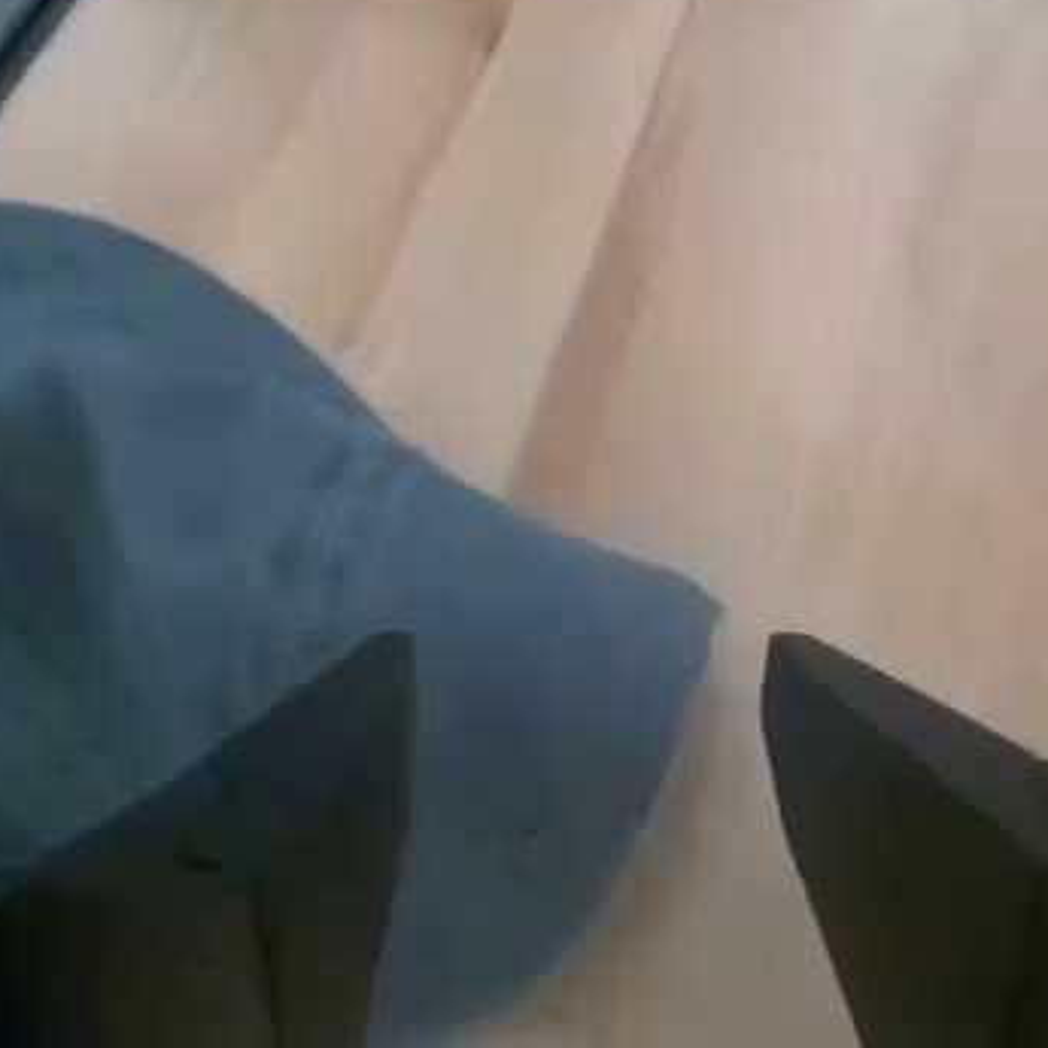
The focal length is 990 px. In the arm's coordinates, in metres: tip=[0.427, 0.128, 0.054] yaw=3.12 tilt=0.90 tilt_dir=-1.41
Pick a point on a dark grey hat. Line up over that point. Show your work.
Dark grey hat: at (71, 514)
Going straight down, the gripper lands at: (638, 770)
Error right in the image ≈ -0.086 m
Error up in the image ≈ 0.040 m
Image right, in the arm's axes = (cos(yaw), sin(yaw)) = (cos(3.12), sin(3.12)) = (-1.000, 0.022)
Image up, in the arm's axes = (-sin(yaw), cos(yaw)) = (-0.022, -1.000)
Move = error right × image right + error up × image up = -0.086 × (-1.000, 0.022) + 0.040 × (-0.022, -1.000) = (0.085, -0.042) m
Target = tip + move = (0.427, 0.128) + (0.085, -0.042) = (0.512, 0.086) m
Length of the move = √(0.085² + (-0.042)²) = 0.095 m
Lined up before the move (within 0.02 m)? 0.095 ≥ 0.02, so no
